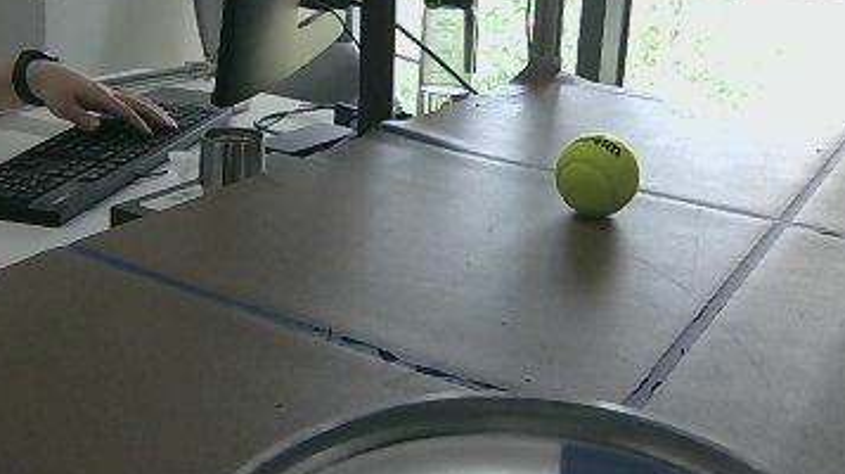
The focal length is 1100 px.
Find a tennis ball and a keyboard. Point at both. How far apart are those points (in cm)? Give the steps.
Tennis ball: pixel (597, 164), depth ≈ 86.1 cm
Keyboard: pixel (76, 169), depth ≈ 119.0 cm
Difference in the image plane ≈ 51.2 cm
Depth difference = 119.0 − 86.1 = 32.9 cm
Distance = √(difference in the image plane² + depth difference²) = √(51.2² + 32.9²) = 60.9 cm
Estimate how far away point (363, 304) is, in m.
0.69
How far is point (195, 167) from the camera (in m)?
1.25
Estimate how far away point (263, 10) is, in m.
1.08
